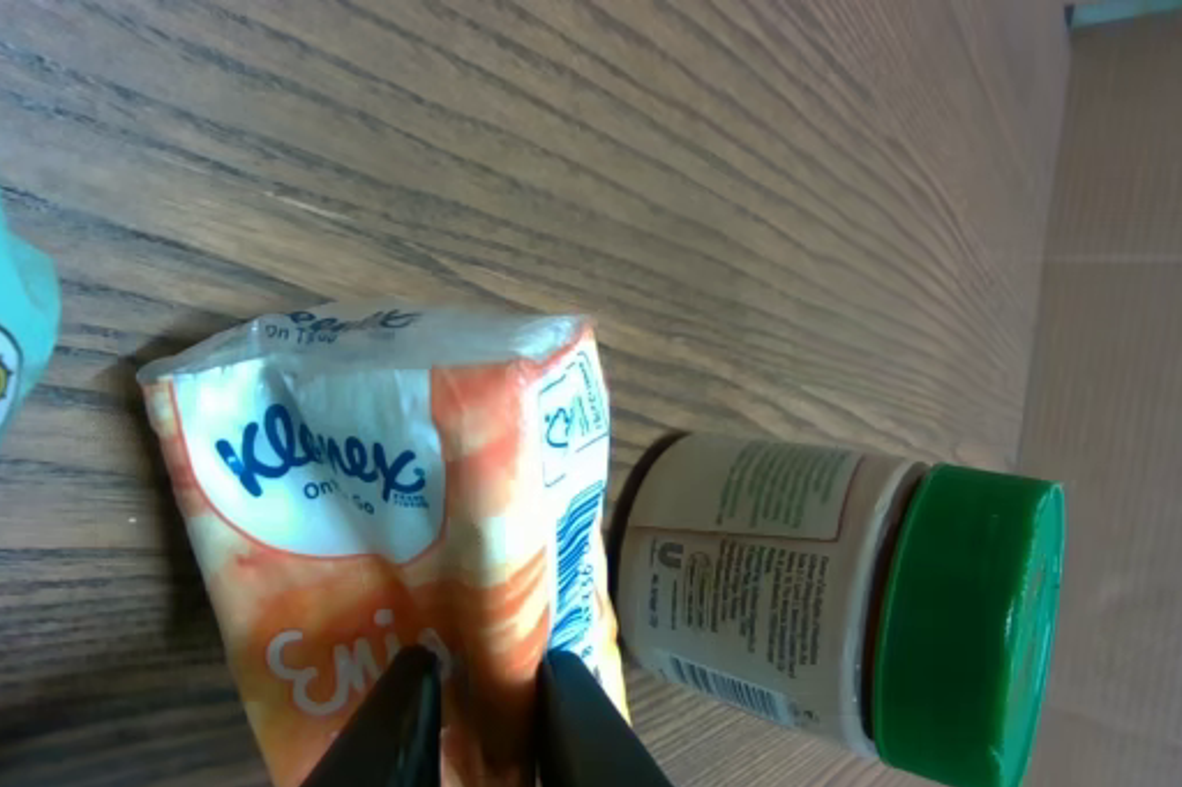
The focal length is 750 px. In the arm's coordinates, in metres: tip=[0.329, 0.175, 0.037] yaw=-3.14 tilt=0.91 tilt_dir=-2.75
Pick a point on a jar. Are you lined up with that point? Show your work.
Jar: at (836, 575)
Where the gripper would land if lowered straight down: (498, 687)
Gap right in the picture ≈ 0.084 m
Gap up in the picture ≈ -0.004 m
Picture right, in the arm's axes = (cos(yaw), sin(yaw)) = (cos(-3.14), sin(-3.14)) = (-1.000, -0.002)
Picture up, in the arm's axes = (-sin(yaw), cos(yaw)) = (0.002, -1.000)
Move = gap right · picture right + gap up · picture up = 0.084 · (-1.000, -0.002) + (-0.004) · (0.002, -1.000) = (-0.084, 0.004) m
Goal = tip + move = (0.329, 0.175) + (-0.084, 0.004) = (0.245, 0.179) m
Distance to move = √((-0.084)² + 0.004²) = 0.084 m
Lined up (within 0.02 m)? 0.084 ≥ 0.02, so no
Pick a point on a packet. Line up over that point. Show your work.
Packet: at (384, 428)
Where the gripper would land if lowered straight down: (498, 687)
Gap right in the picture ≈ -0.013 m
Gap up in the picture ≈ 0.033 m
Picture right, in the arm's axes = (cos(yaw), sin(yaw)) = (cos(-3.14), sin(-3.14)) = (-1.000, -0.002)
Picture up, in the arm's axes = (-sin(yaw), cos(yaw)) = (0.002, -1.000)
Move = gap right · picture right + gap up · picture up = -0.013 · (-1.000, -0.002) + 0.033 · (0.002, -1.000) = (0.013, -0.033) m
Goal = tip + move = (0.329, 0.175) + (0.013, -0.033) = (0.342, 0.142) m
Distance to move = √(0.013² + (-0.033)²) = 0.035 m
Lined up before the move (within 0.02 m)? 0.035 ≥ 0.02, so no
